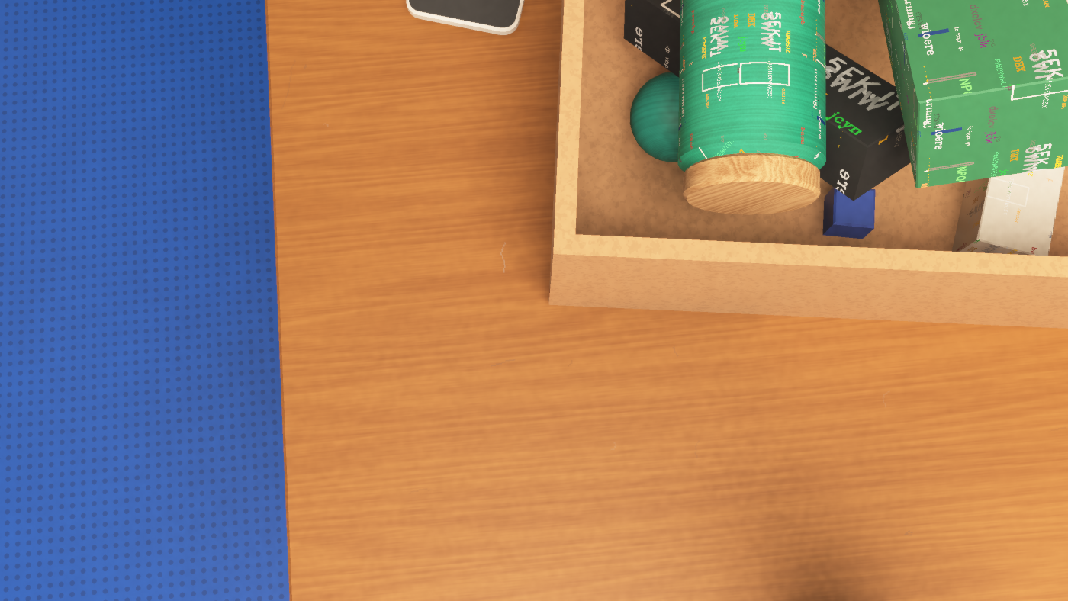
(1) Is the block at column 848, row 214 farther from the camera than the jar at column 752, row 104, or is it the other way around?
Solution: block
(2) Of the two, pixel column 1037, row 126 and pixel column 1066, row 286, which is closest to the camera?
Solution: pixel column 1037, row 126
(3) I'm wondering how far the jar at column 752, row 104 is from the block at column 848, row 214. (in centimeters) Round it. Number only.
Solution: 16
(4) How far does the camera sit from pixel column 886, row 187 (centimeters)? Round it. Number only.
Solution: 69
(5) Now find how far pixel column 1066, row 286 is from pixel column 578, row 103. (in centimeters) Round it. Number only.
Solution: 28
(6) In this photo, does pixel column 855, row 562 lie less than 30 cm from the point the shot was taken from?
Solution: no
